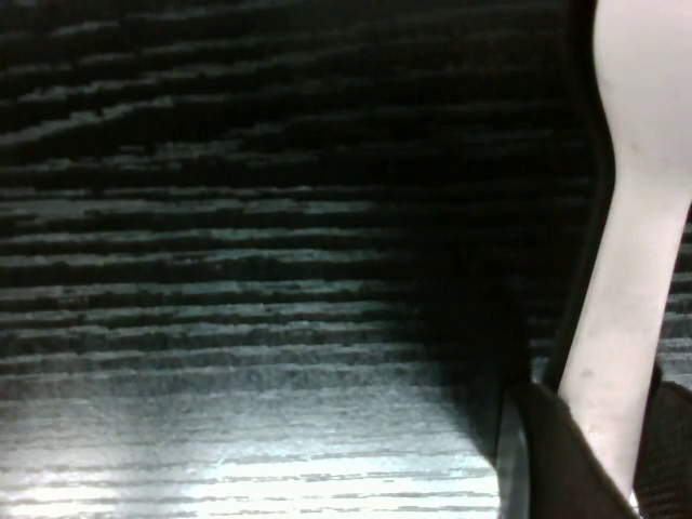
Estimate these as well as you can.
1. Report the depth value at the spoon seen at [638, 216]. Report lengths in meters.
Roughly 0.102 m from the viewpoint.
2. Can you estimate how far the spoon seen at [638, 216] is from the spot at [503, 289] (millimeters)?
Roughly 23 mm.
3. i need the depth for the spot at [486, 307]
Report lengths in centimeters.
Around 11.1 cm.
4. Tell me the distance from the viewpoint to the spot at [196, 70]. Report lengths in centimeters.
I'd estimate 10.0 cm.
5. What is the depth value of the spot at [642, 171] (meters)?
Estimated at 0.100 m.
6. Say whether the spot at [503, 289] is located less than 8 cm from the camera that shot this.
no
